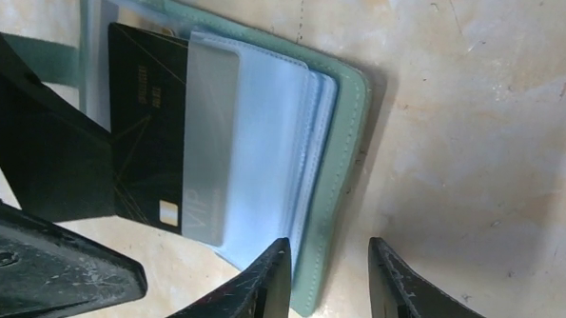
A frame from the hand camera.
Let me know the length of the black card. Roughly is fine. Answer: 8 cm
